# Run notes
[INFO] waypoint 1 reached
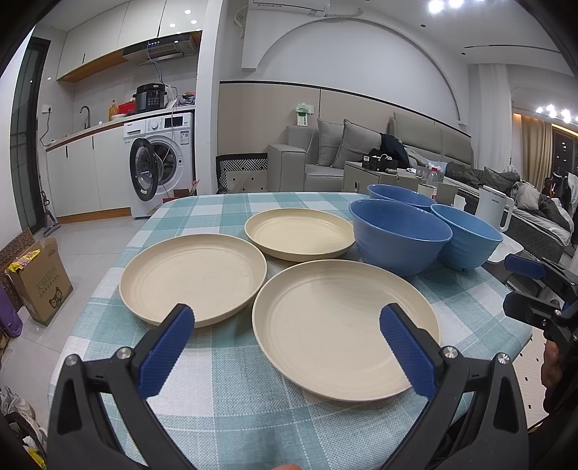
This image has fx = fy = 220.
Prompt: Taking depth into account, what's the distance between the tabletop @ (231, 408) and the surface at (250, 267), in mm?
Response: approx. 194 millimeters

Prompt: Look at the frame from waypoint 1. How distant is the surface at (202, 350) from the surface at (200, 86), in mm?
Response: approx. 1791 millimeters

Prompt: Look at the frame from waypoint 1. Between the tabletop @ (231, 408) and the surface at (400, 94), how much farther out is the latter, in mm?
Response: approx. 1926 millimeters

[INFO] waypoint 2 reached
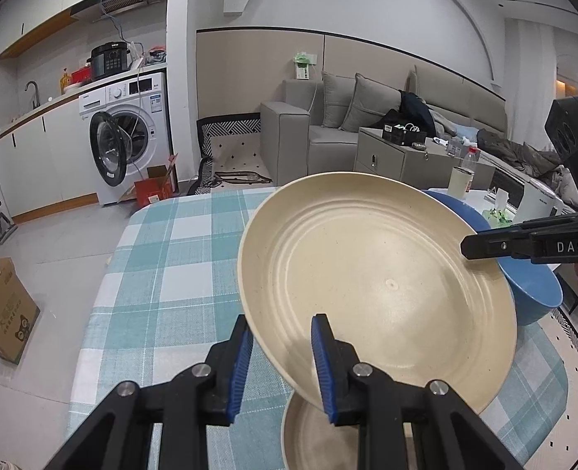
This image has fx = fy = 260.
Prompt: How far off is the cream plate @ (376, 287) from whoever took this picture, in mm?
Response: approx. 160 millimeters

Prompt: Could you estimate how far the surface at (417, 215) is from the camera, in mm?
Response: approx. 202 millimeters

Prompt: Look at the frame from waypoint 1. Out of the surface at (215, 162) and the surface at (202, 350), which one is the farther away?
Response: the surface at (215, 162)

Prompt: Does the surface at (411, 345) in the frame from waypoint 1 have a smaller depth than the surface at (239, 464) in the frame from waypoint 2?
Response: yep

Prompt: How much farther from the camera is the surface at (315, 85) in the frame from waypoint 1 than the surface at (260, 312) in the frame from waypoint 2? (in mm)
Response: 1784 millimeters

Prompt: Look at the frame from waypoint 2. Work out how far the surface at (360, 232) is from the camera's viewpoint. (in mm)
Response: approx. 188 millimeters

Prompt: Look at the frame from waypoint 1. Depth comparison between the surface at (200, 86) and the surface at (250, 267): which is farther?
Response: the surface at (200, 86)

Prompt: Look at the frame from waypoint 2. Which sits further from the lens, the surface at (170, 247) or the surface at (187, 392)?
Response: the surface at (170, 247)

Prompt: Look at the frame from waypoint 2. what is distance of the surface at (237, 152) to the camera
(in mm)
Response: approx. 2116 millimeters

